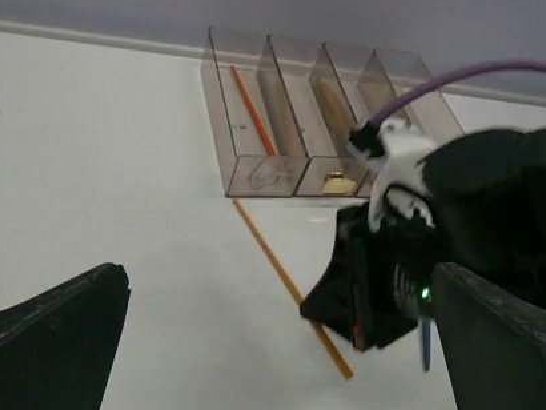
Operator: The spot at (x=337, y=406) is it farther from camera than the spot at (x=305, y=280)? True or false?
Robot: False.
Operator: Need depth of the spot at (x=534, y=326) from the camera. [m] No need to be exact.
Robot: It's 0.09 m away.
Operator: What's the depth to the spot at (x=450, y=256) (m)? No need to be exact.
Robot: I'd estimate 0.27 m.
